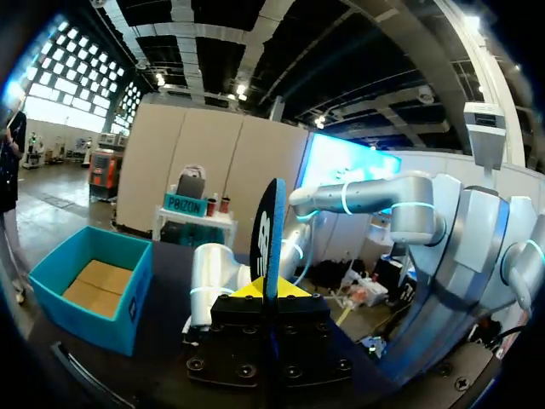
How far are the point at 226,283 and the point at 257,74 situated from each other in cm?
667.1

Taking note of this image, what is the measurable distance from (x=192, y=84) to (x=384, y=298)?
817.6cm

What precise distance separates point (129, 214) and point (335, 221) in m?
3.00

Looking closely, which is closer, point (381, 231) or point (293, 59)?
point (381, 231)

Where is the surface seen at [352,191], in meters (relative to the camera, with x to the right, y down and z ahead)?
(0.233, -0.050, 0.476)

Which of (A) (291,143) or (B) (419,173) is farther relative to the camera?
(A) (291,143)

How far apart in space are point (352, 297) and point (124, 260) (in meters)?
2.33

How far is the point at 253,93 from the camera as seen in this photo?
5916 millimetres

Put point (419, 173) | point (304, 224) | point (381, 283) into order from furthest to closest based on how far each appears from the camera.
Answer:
1. point (381, 283)
2. point (304, 224)
3. point (419, 173)

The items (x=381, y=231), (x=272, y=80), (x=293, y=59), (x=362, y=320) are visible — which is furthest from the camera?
(x=272, y=80)

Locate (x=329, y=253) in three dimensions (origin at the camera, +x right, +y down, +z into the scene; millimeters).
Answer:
(913, 691, 2636)

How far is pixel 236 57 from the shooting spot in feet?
13.86

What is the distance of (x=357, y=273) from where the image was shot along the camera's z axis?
2.28 metres

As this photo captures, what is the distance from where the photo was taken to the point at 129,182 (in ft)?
6.12

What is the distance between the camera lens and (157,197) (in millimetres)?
1982

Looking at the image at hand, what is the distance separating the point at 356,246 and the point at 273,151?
6.617ft

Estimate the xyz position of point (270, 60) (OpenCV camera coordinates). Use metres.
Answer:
(-0.021, -4.525, 4.103)

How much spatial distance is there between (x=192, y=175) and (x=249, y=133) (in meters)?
0.83

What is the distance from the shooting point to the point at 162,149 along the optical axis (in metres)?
1.89

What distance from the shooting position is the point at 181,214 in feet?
4.88

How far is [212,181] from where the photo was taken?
205.1 centimetres

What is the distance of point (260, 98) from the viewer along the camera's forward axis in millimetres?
6034
